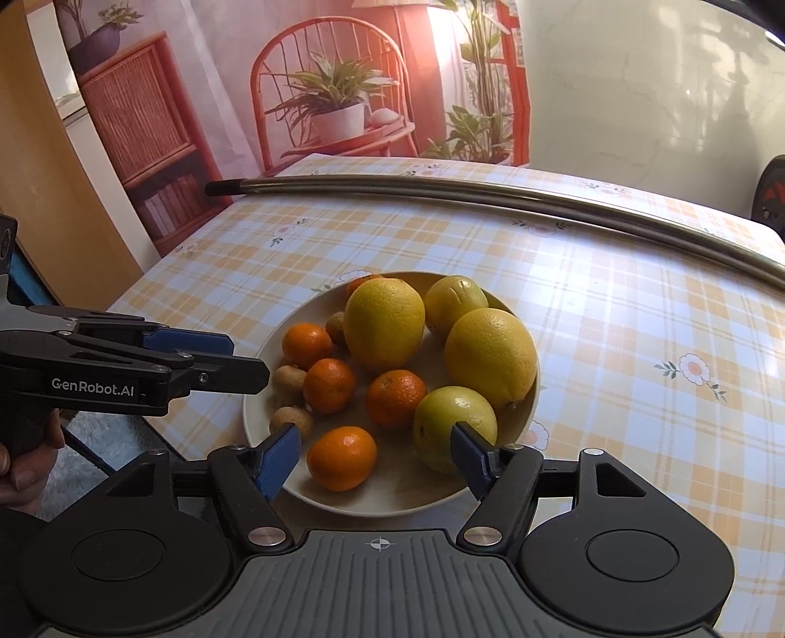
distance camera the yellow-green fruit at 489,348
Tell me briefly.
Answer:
Looks like 19.4 cm.
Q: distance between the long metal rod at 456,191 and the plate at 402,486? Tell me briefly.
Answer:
roughly 34.5 cm
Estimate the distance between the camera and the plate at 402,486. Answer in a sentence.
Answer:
I'd say 19.5 cm.
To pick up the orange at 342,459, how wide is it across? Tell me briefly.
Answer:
Around 3.9 cm across.
